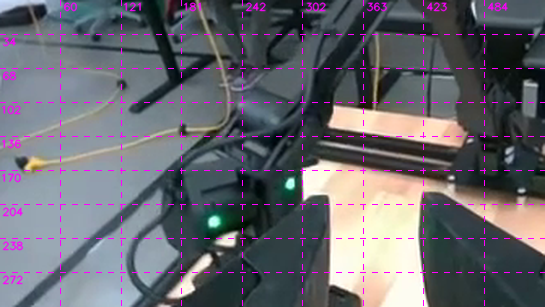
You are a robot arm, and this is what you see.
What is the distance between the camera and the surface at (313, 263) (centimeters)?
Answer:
7.9cm
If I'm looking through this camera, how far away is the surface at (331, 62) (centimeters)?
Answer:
48.2cm
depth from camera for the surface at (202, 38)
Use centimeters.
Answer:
390.5cm
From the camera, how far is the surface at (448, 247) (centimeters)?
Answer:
8.4cm
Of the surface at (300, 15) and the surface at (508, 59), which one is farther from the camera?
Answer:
the surface at (300, 15)
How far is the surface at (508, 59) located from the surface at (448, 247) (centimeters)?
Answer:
103.6cm
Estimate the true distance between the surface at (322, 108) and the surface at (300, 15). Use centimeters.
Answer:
311.4cm
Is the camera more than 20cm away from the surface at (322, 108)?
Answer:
yep
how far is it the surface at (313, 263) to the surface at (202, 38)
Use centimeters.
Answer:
395.5cm
